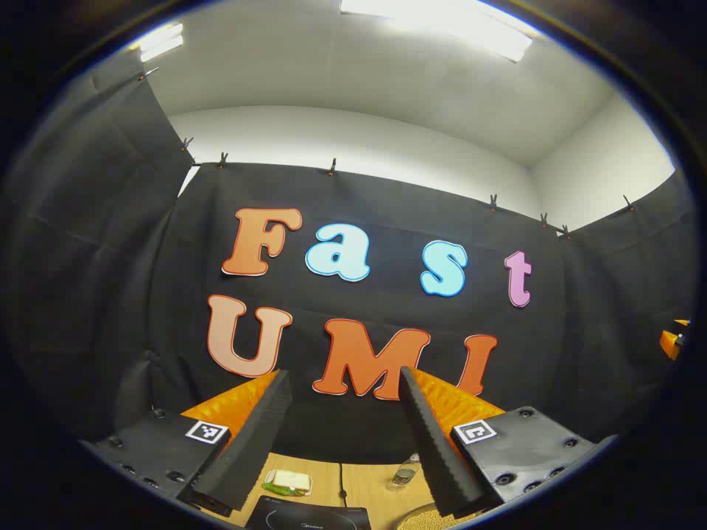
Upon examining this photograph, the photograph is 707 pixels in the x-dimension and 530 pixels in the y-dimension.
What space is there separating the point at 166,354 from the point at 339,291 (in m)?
0.685

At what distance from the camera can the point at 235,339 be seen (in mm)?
625

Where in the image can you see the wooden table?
[375,490]

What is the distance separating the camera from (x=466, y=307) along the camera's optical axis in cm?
72.2

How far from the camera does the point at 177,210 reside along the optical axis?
65.7 centimetres

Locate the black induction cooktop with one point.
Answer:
(312, 519)

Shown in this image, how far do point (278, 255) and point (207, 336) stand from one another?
0.386m

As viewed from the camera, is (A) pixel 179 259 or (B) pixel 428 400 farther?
(A) pixel 179 259

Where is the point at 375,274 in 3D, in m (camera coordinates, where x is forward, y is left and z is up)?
(0.712, -0.066, -0.034)

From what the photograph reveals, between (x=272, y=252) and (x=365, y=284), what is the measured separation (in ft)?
0.988

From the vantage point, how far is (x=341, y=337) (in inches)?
25.42

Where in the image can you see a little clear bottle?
[404, 471]

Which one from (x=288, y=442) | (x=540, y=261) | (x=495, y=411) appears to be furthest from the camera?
(x=540, y=261)

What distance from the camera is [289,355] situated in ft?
2.060

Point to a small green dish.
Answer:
[287,482]

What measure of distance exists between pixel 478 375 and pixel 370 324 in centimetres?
44.8

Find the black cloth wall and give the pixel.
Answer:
(92, 295)

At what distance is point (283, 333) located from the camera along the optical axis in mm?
635

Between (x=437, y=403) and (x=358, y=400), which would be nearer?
(x=437, y=403)

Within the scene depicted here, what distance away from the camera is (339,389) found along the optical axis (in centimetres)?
60.7

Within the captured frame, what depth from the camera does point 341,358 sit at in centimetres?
63.2

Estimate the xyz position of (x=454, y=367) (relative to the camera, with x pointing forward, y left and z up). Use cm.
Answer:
(65.4, -33.4, -37.8)
